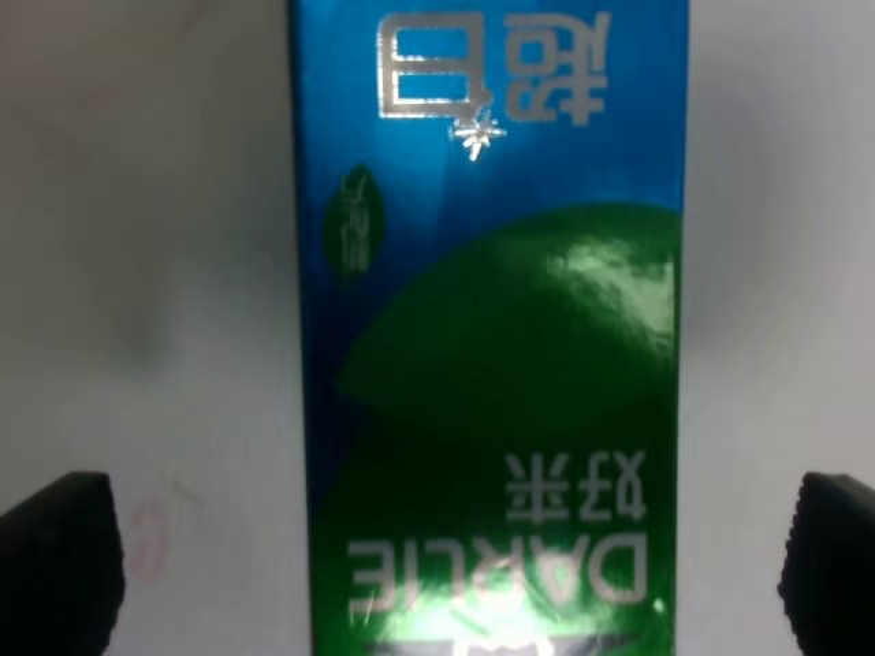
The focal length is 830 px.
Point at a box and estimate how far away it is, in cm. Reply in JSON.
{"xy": [491, 342], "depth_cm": 11.5}
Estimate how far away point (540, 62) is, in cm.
10.9
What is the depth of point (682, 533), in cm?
17.0
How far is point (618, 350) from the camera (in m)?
0.116
